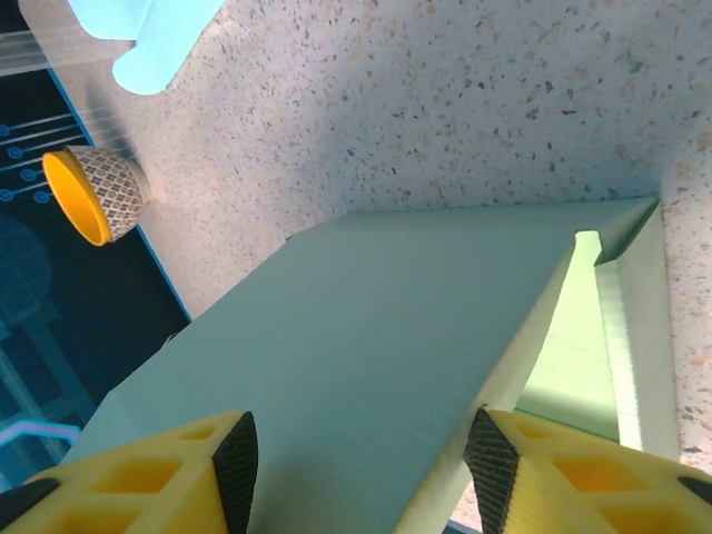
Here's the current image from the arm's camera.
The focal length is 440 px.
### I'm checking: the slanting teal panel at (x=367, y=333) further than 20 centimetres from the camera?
No.

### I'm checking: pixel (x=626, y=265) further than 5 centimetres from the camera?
Yes.

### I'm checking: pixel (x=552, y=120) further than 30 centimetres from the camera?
No.

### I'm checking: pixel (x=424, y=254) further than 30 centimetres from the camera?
No.

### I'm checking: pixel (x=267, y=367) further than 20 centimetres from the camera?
No.

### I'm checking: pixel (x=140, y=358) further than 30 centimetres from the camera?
Yes.

